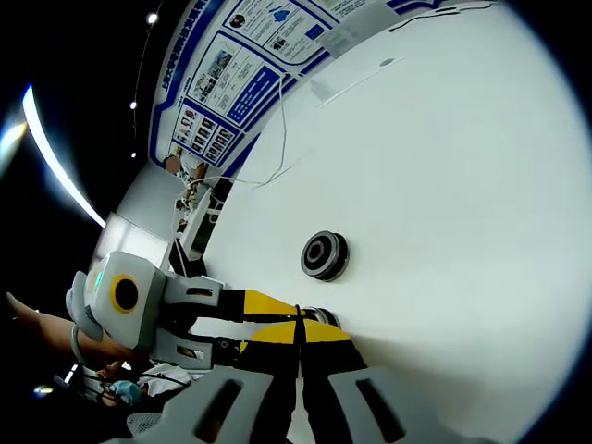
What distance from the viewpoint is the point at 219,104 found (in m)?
2.13

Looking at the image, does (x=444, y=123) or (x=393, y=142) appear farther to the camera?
(x=393, y=142)

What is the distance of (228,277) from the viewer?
35.5 centimetres

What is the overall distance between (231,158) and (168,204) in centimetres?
193.0

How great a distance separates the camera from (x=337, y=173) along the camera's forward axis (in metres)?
0.24

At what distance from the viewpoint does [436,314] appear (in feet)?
0.29

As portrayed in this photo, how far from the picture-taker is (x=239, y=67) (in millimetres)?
1605

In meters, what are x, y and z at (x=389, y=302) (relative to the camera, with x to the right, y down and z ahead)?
(0.061, 0.050, 0.116)

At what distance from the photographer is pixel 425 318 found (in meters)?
0.09

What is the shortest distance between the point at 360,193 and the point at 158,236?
4.56 m

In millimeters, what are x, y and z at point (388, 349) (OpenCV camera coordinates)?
(57, 77, 99)

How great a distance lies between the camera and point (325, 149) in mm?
293

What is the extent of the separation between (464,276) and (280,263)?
198 millimetres

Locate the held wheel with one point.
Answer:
(320, 319)

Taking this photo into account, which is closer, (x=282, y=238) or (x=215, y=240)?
(x=282, y=238)

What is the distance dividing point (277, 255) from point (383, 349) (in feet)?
0.59

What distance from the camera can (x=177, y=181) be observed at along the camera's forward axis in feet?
12.75

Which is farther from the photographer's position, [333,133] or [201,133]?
[201,133]
